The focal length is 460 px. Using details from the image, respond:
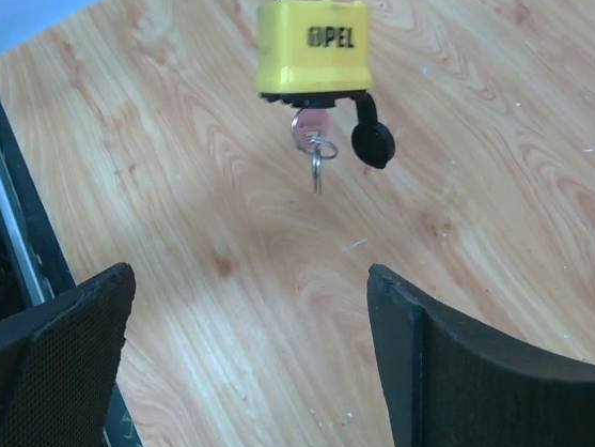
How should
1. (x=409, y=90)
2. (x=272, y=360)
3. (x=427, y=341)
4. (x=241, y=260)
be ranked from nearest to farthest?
1. (x=427, y=341)
2. (x=272, y=360)
3. (x=241, y=260)
4. (x=409, y=90)

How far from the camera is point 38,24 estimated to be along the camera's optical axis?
52.8 centimetres

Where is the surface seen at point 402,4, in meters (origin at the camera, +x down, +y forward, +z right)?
(-0.210, 0.444, 0.100)

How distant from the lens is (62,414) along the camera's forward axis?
0.311 ft

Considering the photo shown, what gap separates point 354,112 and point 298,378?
0.226 m

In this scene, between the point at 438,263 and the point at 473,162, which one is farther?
the point at 473,162

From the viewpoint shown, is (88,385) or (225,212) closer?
(88,385)

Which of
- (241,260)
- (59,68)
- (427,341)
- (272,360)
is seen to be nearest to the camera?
(427,341)

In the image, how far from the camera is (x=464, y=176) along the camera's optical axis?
1.236ft

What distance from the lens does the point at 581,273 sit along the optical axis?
1.124 feet

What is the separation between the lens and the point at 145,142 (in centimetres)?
41.6

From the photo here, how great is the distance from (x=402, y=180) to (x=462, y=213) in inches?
2.08

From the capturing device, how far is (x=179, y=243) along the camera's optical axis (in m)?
0.378

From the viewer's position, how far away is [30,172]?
0.417 m

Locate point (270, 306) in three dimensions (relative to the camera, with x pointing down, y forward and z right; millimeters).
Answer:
(63, 354, -21)

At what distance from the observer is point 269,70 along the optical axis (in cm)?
17.4

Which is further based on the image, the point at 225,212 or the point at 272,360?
the point at 225,212

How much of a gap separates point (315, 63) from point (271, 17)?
2.4 cm

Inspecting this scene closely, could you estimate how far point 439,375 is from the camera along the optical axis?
8.9 cm

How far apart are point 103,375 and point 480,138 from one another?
353 mm

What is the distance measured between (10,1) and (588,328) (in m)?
0.638

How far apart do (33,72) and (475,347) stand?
519 millimetres

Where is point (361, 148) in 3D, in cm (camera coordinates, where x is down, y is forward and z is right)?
(-3.5, 21.3, 2.9)
